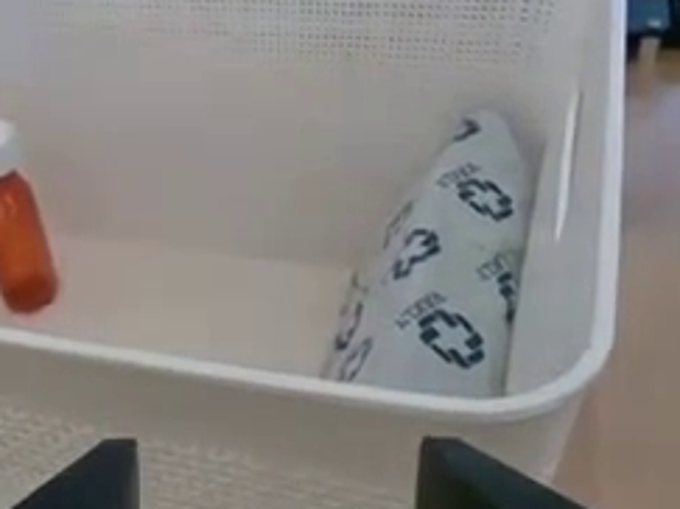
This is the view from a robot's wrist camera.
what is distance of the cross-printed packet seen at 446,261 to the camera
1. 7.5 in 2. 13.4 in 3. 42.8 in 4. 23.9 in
2. 13.4 in
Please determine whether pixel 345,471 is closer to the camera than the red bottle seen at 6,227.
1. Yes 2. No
1. Yes
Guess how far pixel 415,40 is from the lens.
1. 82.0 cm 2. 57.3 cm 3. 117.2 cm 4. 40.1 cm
4. 40.1 cm
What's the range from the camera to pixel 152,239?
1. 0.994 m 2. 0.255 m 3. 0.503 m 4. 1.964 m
3. 0.503 m
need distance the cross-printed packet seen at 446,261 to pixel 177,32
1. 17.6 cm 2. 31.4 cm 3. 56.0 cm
1. 17.6 cm
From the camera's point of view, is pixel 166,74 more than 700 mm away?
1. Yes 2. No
2. No
